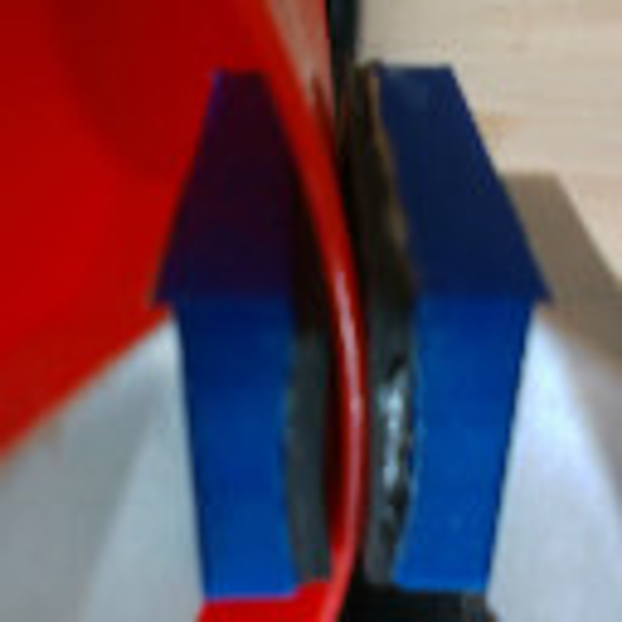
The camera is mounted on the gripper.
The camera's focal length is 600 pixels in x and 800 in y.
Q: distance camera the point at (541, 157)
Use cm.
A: I'd estimate 48.7 cm.
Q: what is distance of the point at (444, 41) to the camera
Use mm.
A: About 446 mm from the camera.
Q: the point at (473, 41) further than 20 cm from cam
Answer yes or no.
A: Yes
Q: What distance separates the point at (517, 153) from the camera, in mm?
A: It's about 486 mm away.
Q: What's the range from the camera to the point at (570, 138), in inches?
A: About 18.8 in.
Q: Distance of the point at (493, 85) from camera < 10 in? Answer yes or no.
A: No
